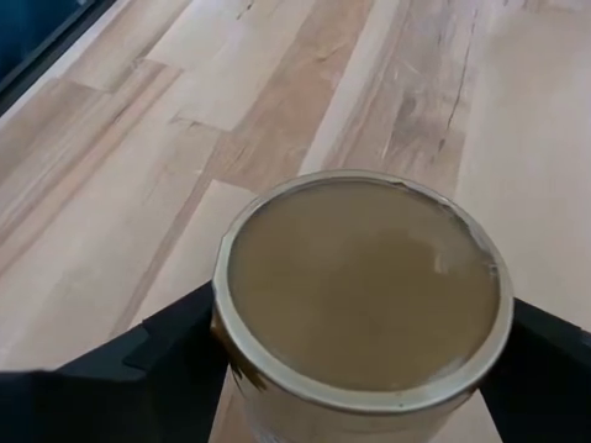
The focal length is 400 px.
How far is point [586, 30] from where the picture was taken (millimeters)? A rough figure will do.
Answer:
Maybe 301 millimeters.
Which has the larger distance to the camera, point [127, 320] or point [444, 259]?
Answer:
I'd go with point [127, 320].
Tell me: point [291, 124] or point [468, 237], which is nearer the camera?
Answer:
That's point [468, 237].
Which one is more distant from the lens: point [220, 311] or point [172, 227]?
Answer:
Point [172, 227] is further.
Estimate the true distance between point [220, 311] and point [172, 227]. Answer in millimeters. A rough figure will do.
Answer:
Best guess: 151 millimeters.
